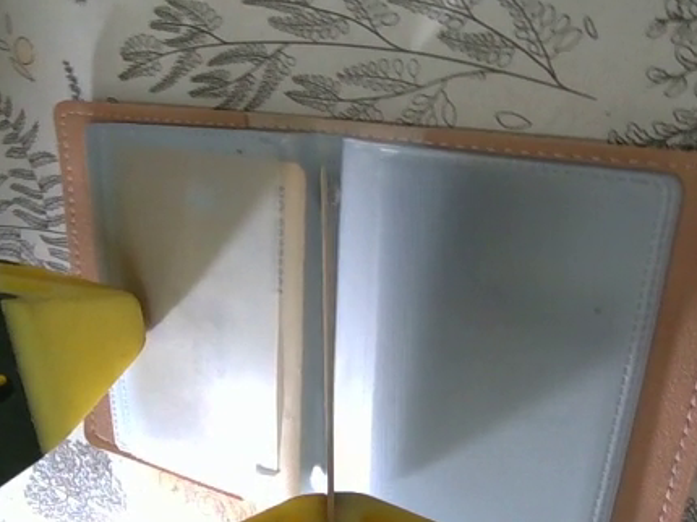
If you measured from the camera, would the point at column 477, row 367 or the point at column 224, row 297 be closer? The point at column 477, row 367 is closer.
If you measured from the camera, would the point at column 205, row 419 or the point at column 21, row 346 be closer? The point at column 21, row 346 is closer.
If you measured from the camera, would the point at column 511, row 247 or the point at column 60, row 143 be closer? The point at column 511, row 247 is closer.
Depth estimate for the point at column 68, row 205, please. I'd estimate 169 mm.
